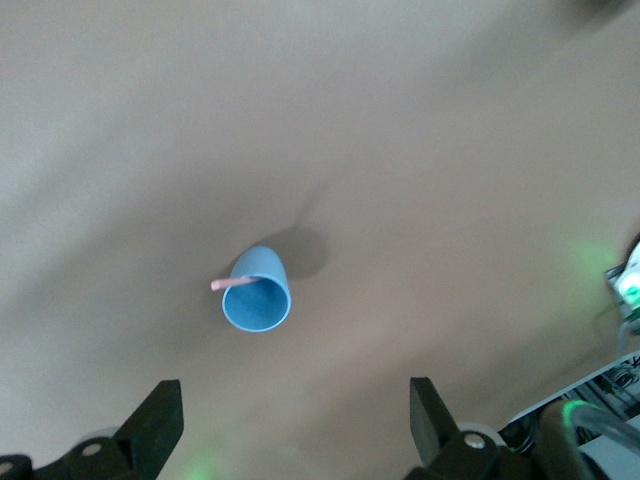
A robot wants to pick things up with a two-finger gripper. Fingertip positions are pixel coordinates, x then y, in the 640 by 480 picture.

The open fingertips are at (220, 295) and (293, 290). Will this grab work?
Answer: Yes

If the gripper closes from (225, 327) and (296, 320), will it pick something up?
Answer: No

